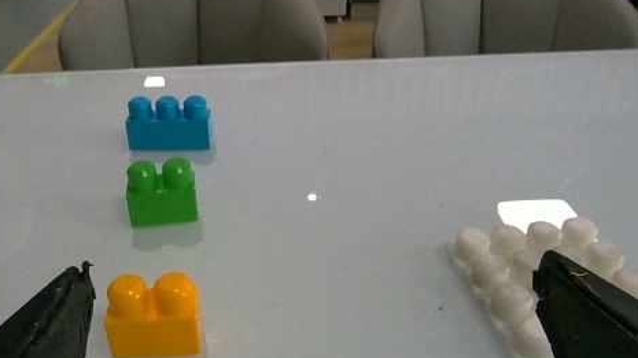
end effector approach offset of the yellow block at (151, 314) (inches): 7.2
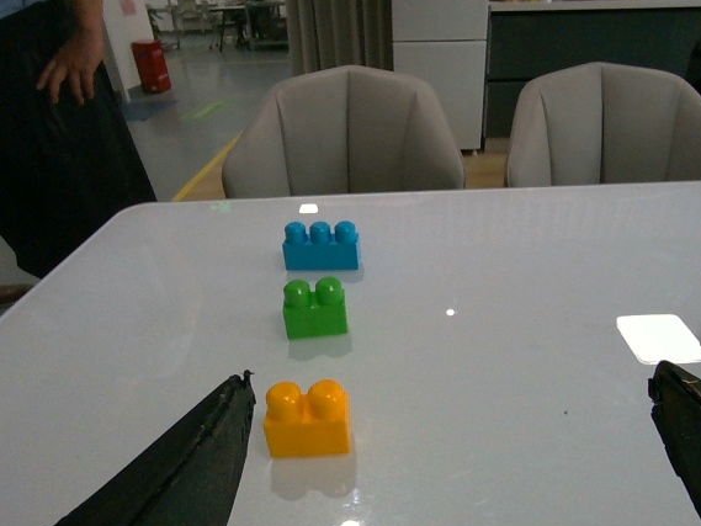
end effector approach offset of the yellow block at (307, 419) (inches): 7.2
